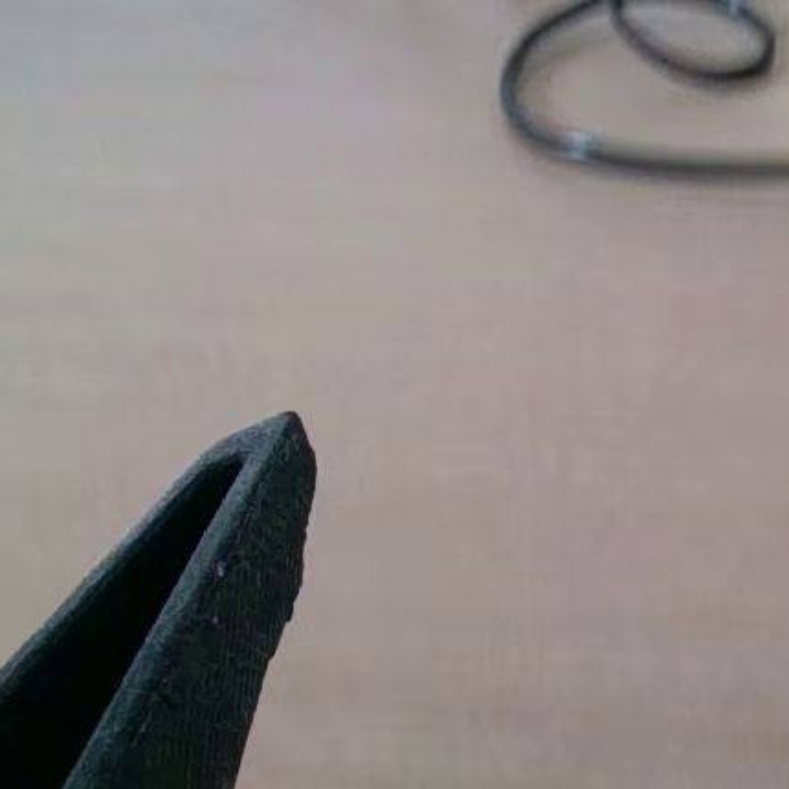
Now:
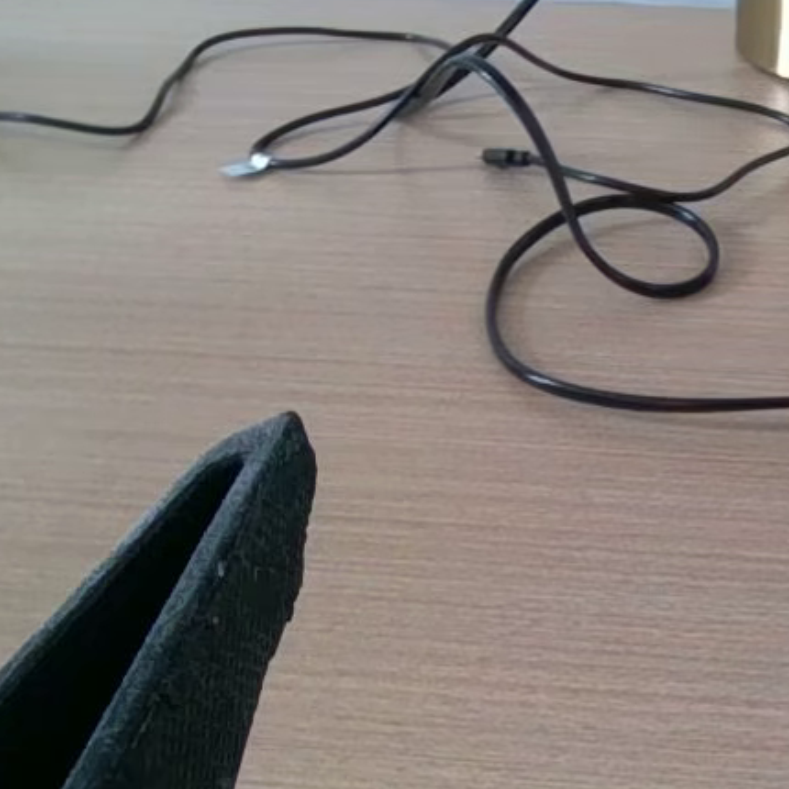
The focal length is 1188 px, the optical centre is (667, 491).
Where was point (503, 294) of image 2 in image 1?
[521, 82]
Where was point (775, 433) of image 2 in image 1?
out of view
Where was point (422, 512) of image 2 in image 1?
[429, 282]
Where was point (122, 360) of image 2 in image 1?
[62, 133]
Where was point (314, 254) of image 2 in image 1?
[298, 42]
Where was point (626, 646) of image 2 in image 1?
[694, 420]
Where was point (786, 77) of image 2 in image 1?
out of view
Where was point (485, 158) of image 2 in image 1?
out of view
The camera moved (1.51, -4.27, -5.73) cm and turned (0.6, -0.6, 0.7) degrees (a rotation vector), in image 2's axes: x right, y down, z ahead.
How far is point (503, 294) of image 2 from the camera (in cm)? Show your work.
In image 1: (521, 82)
Lens distortion: small
With the camera's turn undone = (521, 82) rotated by (-0.6, 0.6, -0.7) degrees = (529, 98)
Shift in y = 98 - 294 = -196 px
Pixels from centre = 98 - 491 = -393 px
Depth = (focal length * move down - pixels from centre * move ahead) / shift = (1188 * (-4.27) - (-393) * (-5.73)) / (-196) = (-5072.76 - 2251.89) / (-196) = -7324.65 / (-196) = 37.4 cm
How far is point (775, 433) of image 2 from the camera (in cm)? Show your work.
In image 1: out of view, so can't triangulate
Estimated depth ~ 31.4 cm
